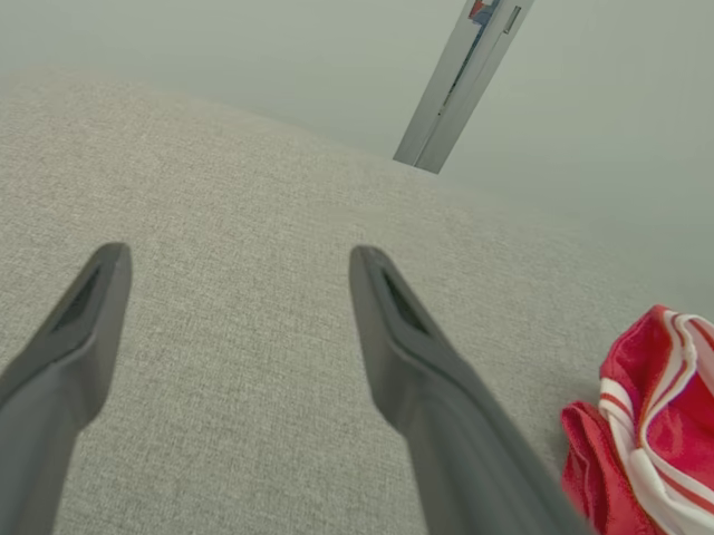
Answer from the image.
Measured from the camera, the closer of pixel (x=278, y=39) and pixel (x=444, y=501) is pixel (x=444, y=501).
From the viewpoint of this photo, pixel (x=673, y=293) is 47.8 centimetres away.
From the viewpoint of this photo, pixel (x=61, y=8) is 71.1 centimetres away.
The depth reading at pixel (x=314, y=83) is 79.2 centimetres.
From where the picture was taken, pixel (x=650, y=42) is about 77.6 centimetres away.
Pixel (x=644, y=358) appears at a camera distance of 29.4 centimetres.
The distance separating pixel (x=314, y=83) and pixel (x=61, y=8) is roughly 39.4 centimetres.
